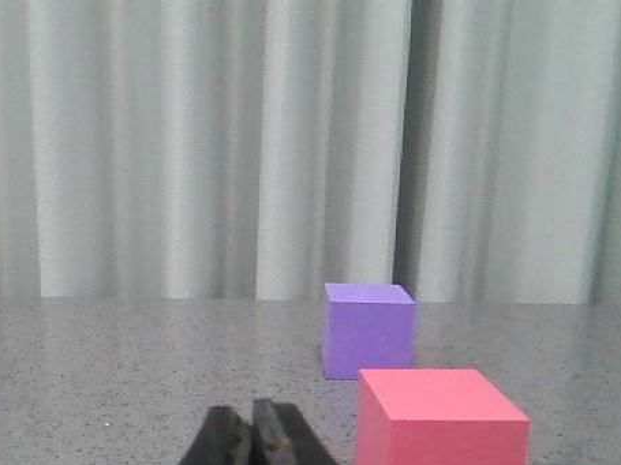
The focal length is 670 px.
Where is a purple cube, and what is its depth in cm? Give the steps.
Pixel: (367, 317)
Opposite edges: (324, 331), (414, 331)
Size in pixels = 414 − 324 = 90 px
Actual size ≈ 6.5 cm
Depth = focal length × actual size / size in pixels = 670 × 6.5 / 90 = 48.4 cm
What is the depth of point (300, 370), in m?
0.513
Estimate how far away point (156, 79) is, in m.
0.690
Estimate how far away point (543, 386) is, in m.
0.490
